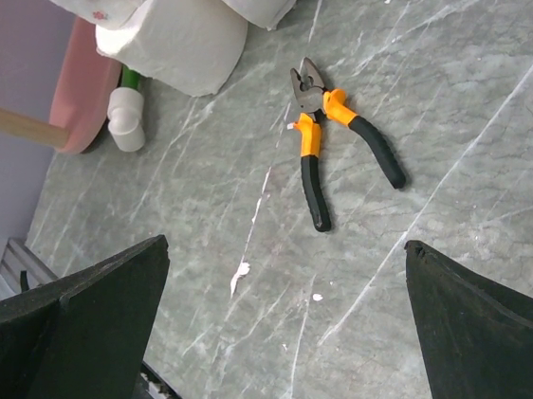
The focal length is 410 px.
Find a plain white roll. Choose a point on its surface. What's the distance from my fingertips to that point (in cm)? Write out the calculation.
Where the fingertips would meet: pixel (283, 247), depth ~ 14.9 cm
Plain white roll: pixel (178, 41), depth ~ 36.3 cm
Forward = object depth - fingertip depth = 36.3 - 14.9 = 21.4 cm
Right of the fingertips ~ -10.1 cm
Down from the fingertips ~ -15.5 cm
Distance = sqrt(forward**2 + right**2 + down**2) = sqrt(21.4**2 + (-10.1)**2 + (-15.5)**2) = 28.3 cm
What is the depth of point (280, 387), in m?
0.30
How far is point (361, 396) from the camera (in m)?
0.26
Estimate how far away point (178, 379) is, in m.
0.37
